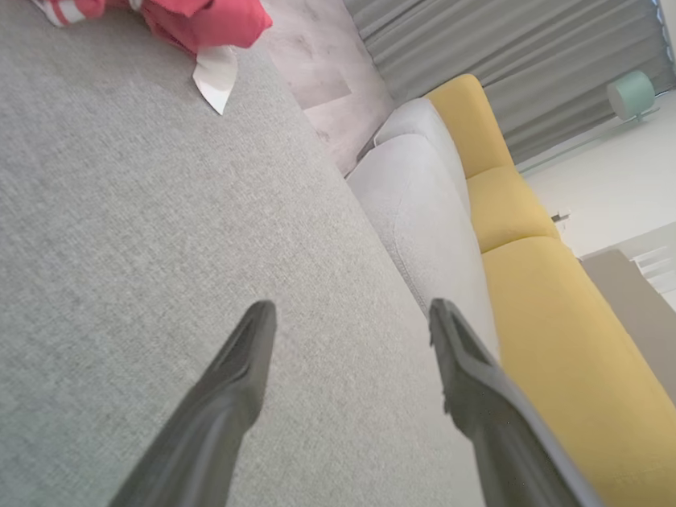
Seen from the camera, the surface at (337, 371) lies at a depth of 0.240 m.
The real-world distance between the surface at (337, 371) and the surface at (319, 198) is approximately 0.148 m.
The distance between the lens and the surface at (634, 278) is 1.544 m.
